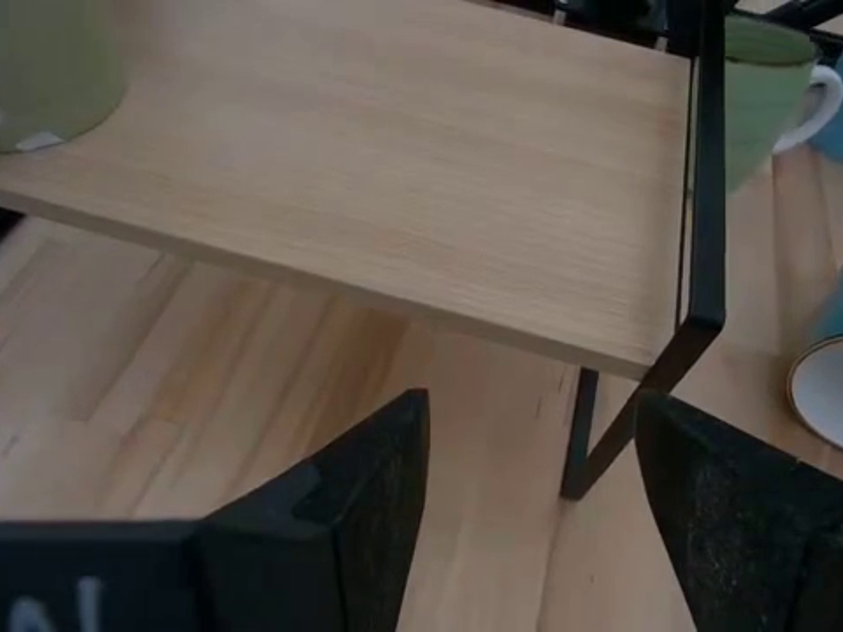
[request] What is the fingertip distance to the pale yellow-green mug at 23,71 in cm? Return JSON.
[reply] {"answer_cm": 21.1}
